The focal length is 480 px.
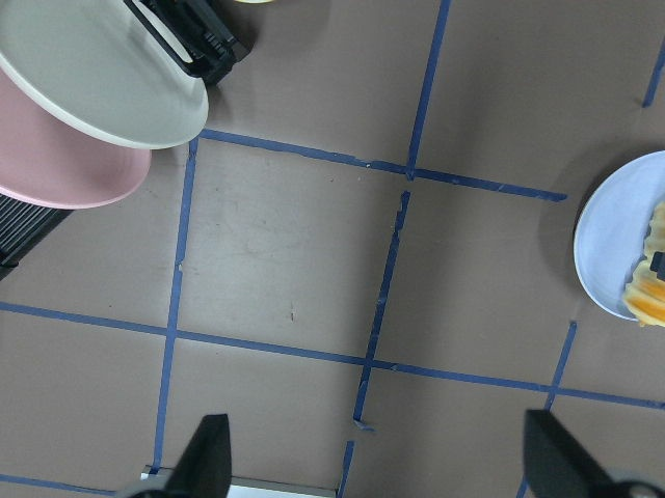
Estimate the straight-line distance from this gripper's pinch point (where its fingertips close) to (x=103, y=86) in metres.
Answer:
0.379

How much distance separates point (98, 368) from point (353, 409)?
0.321 metres

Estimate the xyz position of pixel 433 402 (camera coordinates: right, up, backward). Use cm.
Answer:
(12.6, -19.4, -61.8)

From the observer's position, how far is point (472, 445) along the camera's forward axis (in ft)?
2.083

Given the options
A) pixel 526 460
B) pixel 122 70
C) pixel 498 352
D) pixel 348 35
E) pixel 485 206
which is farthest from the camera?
pixel 498 352

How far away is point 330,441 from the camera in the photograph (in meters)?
0.627

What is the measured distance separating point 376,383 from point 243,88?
38.4 cm

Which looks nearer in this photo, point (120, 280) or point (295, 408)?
point (120, 280)

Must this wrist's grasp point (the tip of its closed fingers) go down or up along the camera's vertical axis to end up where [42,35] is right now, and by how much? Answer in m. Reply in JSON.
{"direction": "up", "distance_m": 0.227}

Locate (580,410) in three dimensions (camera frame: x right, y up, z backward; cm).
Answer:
(31.9, -20.8, -62.7)

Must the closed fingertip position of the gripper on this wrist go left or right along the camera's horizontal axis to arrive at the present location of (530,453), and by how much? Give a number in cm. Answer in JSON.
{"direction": "right", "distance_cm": 4.5}

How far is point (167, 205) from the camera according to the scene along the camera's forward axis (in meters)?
0.545

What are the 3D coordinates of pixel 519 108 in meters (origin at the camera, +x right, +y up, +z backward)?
(0.202, 0.157, -0.530)

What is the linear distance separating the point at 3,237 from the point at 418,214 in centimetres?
46.4

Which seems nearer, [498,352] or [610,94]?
[610,94]

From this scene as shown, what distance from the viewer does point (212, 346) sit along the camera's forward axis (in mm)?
588

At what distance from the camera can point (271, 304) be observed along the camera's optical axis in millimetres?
578

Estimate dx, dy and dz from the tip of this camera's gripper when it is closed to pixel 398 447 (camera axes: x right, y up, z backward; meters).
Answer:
(0.070, -0.201, -0.472)

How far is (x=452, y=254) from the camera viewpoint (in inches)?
22.44

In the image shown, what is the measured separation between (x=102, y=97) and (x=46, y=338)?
1.091 feet

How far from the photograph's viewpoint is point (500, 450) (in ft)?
2.095

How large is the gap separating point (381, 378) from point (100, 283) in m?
0.358

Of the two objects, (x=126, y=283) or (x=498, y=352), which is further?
(x=498, y=352)

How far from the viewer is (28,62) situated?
0.350 meters

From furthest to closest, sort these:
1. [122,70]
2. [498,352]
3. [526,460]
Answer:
[498,352] → [122,70] → [526,460]

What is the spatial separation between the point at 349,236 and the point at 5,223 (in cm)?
37.9

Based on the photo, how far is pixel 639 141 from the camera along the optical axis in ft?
1.784
